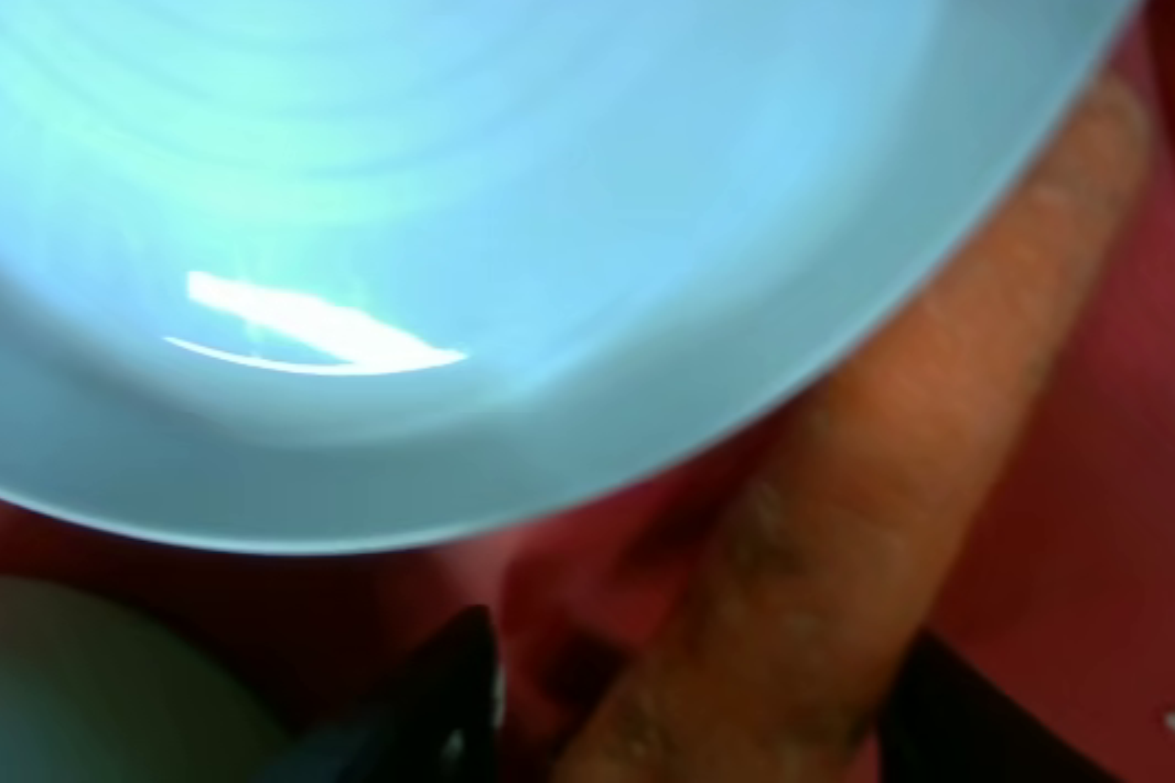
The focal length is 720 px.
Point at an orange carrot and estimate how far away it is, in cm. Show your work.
Position in the image: (865, 519)
Opposite edges: (801, 404), (973, 520)
Apparent size = sqrt((973 - 801)^2 + (520 - 404)^2) = 207 px
Actual size: about 2.2 cm
Distance = focal length * actual size / apparent size = 720 * 2.2 / 207 = 7.7 cm
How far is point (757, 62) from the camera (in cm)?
8.0
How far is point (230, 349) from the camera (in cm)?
9.5
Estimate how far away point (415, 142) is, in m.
0.09
